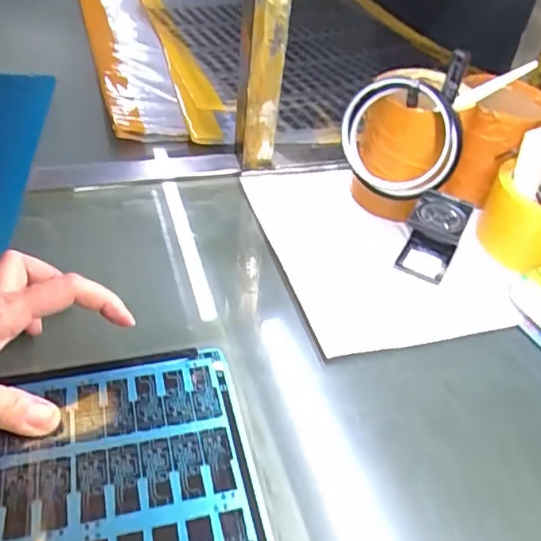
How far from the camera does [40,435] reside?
29.6 centimetres

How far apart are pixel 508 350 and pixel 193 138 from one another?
34.4cm

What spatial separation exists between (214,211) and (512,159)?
25.2cm

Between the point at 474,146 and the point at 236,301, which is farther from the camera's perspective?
the point at 236,301

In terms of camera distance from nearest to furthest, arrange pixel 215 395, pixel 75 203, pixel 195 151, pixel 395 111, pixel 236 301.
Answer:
pixel 215 395
pixel 395 111
pixel 75 203
pixel 195 151
pixel 236 301

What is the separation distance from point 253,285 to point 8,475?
14.20 inches

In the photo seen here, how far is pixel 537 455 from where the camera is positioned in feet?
1.025

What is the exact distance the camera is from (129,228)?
1.548ft

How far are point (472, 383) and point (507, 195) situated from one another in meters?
0.168

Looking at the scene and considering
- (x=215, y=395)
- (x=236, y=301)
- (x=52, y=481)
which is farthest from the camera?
(x=236, y=301)

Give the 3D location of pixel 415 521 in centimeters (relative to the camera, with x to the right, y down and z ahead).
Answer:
(7.5, 13.0, 28.6)

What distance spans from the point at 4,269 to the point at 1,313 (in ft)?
0.158

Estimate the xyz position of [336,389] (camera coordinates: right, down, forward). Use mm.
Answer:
(41, 73, 340)

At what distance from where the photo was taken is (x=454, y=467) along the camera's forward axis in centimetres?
30.5

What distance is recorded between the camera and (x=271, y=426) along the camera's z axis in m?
0.320

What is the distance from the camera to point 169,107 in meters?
0.591

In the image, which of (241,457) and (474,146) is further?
(474,146)

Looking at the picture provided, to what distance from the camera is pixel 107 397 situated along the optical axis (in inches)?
12.59

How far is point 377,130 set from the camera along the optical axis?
1.435ft

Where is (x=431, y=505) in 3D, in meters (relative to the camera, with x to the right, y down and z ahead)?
(0.085, 0.124, 0.291)

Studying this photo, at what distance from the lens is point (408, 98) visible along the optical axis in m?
0.394

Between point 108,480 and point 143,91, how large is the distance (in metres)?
0.463
